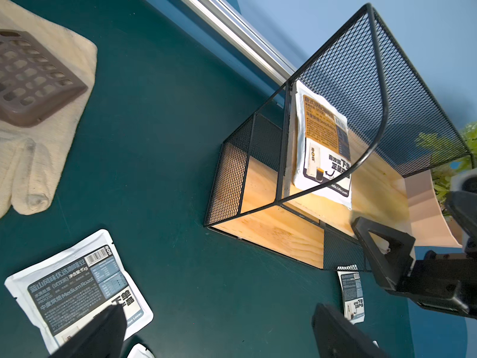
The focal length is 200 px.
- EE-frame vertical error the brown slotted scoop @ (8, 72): Up: 9.7 centimeters.
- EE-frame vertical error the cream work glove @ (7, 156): Up: 2.2 centimeters.
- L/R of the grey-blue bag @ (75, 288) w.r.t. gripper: Left.
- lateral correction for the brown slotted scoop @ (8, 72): Left.
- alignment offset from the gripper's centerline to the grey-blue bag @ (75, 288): Left: 15.6 centimeters, down: 9.9 centimeters.
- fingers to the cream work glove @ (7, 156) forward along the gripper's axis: 14.1 centimeters.
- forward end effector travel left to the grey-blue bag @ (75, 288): 8.6 centimeters.
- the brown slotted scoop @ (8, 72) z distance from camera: 21.4 centimeters.
